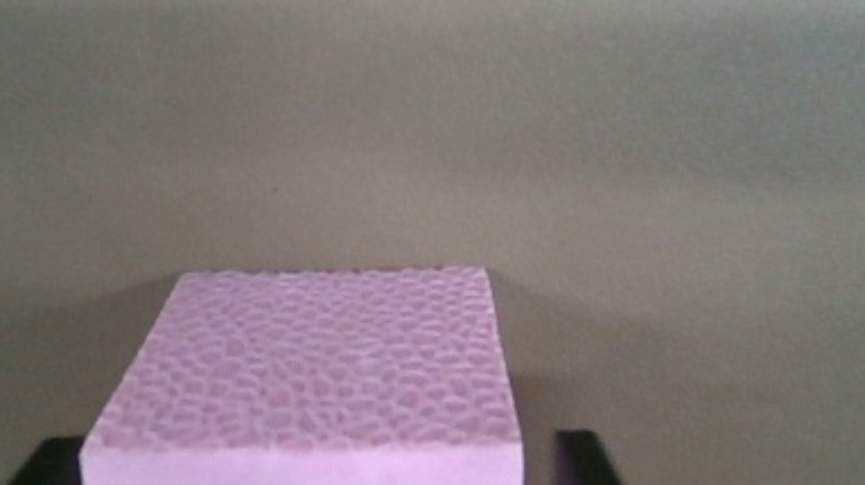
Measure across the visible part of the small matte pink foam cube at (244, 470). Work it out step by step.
True span ≈ 5.9 cm
Edges: (82, 470), (520, 470)
Span in pixels = 520 − 82 = 438 px
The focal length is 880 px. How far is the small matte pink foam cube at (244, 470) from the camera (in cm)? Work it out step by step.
Depth = focal length × true span / span in pixels = 880 × 5.9 / 438 = 11.9 cm
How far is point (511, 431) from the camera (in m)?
0.118
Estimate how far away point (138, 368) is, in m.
0.138
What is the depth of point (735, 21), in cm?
15.8
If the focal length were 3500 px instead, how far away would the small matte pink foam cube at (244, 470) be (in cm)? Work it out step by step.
Depth = focal length × true span / span in pixels = 3500 × 5.9 / 438 = 47.1 cm
